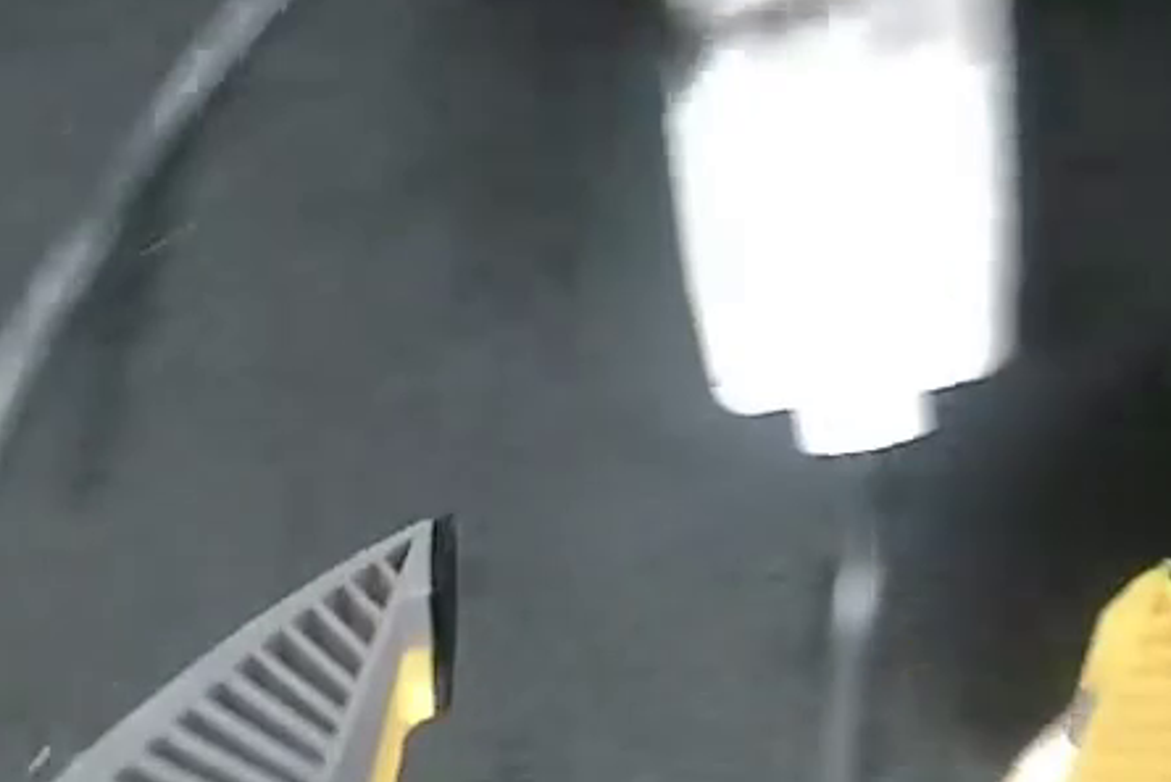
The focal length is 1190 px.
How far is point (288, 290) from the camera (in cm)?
16.2
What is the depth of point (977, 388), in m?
0.148
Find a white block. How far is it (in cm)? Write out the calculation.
Location: (838, 180)
Edges: (671, 183), (1018, 175)
Apparent span = √((1018 − 671)² + (183 − 175)²) = 347 px
True span ≈ 4.0 cm
Distance = focal length × true span ÷ apparent span = 1190 × 4.0 ÷ 347 = 13.7 cm
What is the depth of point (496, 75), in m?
0.147
